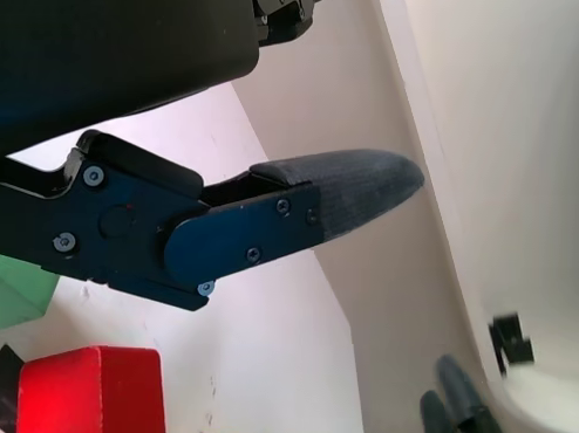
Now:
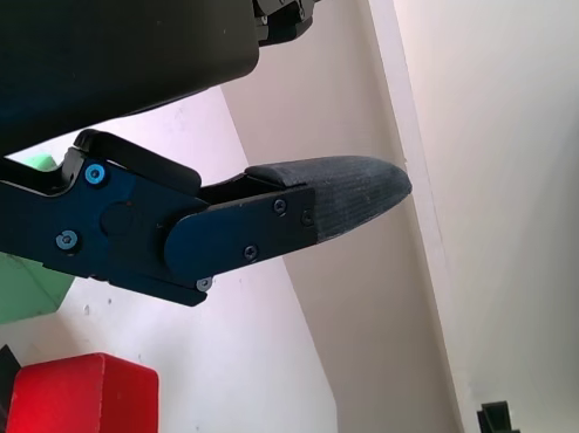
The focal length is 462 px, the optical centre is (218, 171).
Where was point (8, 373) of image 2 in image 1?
[12, 370]
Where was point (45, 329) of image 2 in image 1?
[45, 320]
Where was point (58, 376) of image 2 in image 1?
[58, 370]
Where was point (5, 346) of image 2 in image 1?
[5, 346]
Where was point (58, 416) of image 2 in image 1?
[62, 407]
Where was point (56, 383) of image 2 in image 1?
[58, 376]
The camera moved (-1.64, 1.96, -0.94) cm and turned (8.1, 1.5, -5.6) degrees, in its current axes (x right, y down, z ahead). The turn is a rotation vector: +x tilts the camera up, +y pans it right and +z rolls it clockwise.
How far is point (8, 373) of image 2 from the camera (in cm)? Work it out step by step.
Same point in image 1: (12, 370)
Lens distortion: small
With the camera's turn undone = (12, 370) rotated by (-8.1, -1.5, 5.6) degrees = (-42, 432)
Disparity in y = 432 − 373 = 59 px
Pixels from centre = 432 − 171 = 261 px
Depth = (focal length × move down − pixels from centre × move ahead) / disparity = (462 × 1.96 − 261 × (-0.94)) / 59 = (905.52 − (-245.34)) / 59 = 1150.86 / 59 = 19.5 cm
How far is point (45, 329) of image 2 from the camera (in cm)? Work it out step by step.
Same point in image 1: (45, 320)
Lens distortion: small
With the camera's turn undone = (45, 320) rotated by (-8.1, -1.5, 5.6) degrees = (3, 378)
Disparity in y = 378 − 329 = 49 px
Pixels from centre = 378 − 171 = 207 px
Depth = (focal length × move down − pixels from centre × move ahead) / disparity = (462 × 1.96 − 207 × (-0.94)) / 49 = (905.52 − (-194.58)) / 49 = 1100.1 / 49 = 22.5 cm
